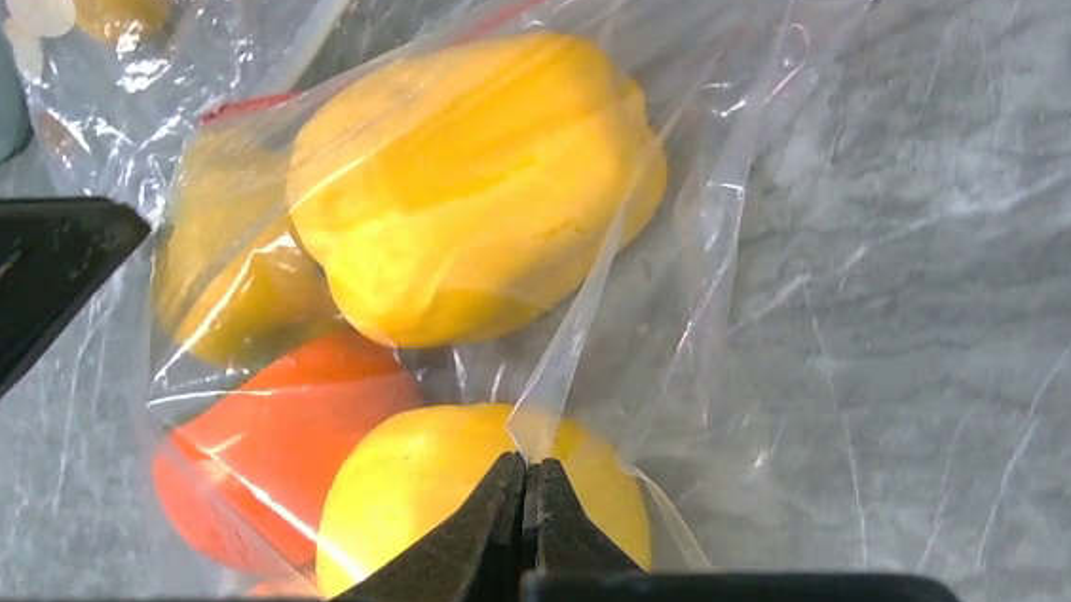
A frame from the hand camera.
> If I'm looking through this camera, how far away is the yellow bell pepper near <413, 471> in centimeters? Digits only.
18.1
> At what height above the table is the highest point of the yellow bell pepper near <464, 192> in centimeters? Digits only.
6.1
